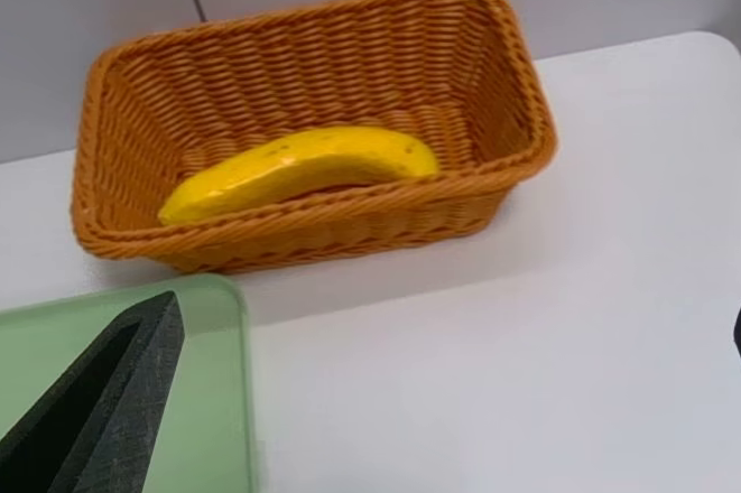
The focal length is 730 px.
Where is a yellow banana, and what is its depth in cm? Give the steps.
Location: (299, 169)
Edge pixels: (172, 192), (423, 142)
Apparent span = sqrt((423 - 172)**2 + (192 - 142)**2) = 256 px
Real span ~ 17.1 cm
Depth = focal length * real span / apparent span = 730 * 17.1 / 256 = 48.8 cm
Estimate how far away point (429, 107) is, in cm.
56.1
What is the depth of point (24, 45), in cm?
51.4
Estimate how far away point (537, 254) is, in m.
0.494
